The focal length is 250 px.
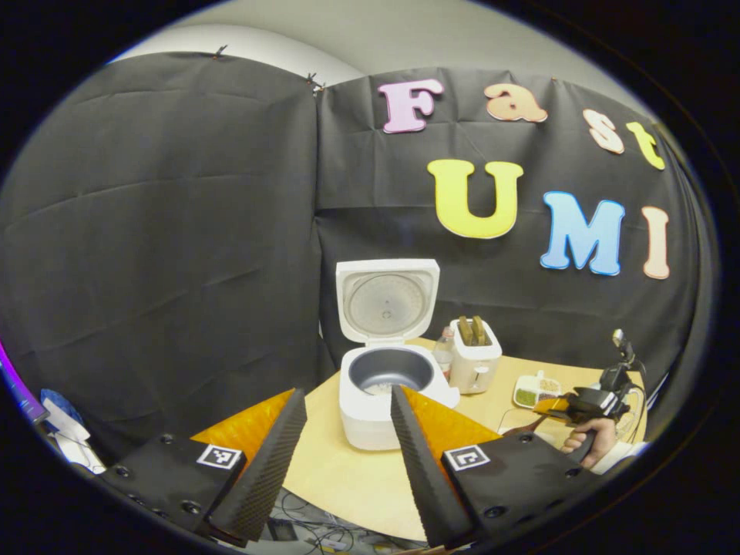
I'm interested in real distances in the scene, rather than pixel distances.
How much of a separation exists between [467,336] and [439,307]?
362mm

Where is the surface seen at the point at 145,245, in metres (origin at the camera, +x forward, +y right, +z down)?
(0.508, -0.678, -0.116)

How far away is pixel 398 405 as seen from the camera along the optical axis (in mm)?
115

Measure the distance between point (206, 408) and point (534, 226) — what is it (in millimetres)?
1512

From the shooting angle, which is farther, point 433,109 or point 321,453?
point 433,109

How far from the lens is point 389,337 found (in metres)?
0.711

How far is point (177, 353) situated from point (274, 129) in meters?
1.151

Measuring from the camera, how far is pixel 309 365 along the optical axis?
1188mm

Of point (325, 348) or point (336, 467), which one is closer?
point (336, 467)

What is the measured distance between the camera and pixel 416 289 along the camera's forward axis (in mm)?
642

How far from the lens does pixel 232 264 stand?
81.6 centimetres

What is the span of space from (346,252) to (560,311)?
103.6 centimetres

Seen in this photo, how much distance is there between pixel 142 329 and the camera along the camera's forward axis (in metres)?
0.500

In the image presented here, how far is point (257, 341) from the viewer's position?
0.924 metres

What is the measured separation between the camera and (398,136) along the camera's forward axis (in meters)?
0.952

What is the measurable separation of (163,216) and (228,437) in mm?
820

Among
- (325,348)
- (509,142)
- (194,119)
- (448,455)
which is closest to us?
(448,455)

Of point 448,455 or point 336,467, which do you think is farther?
point 336,467

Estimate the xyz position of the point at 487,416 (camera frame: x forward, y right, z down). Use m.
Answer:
(0.544, 0.350, 0.449)

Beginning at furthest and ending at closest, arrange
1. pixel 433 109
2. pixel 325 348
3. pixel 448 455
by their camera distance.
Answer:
1. pixel 325 348
2. pixel 433 109
3. pixel 448 455

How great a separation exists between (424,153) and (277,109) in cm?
76.3

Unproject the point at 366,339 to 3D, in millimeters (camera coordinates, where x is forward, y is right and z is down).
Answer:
(708, -8, 209)

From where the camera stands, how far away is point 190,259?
0.663 m
